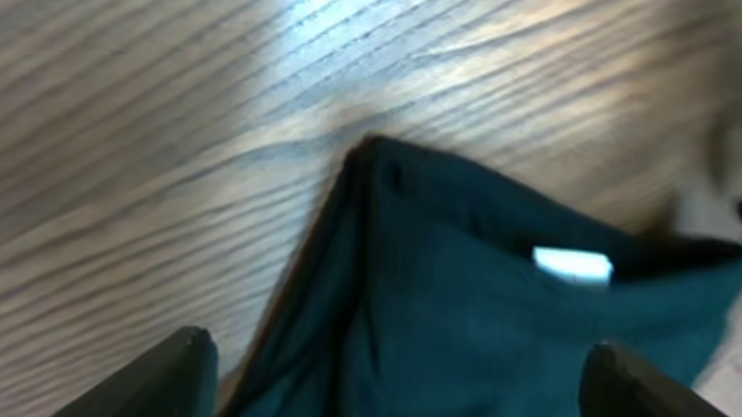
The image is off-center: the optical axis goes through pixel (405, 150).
Question: Could you estimate how far the small white tag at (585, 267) is from the gripper's fingertips in each direction? Please give signed x, y, z in centimetres, where the axes are x right, y down, z forward.
Answer: (7.5, 1.4, 14.4)

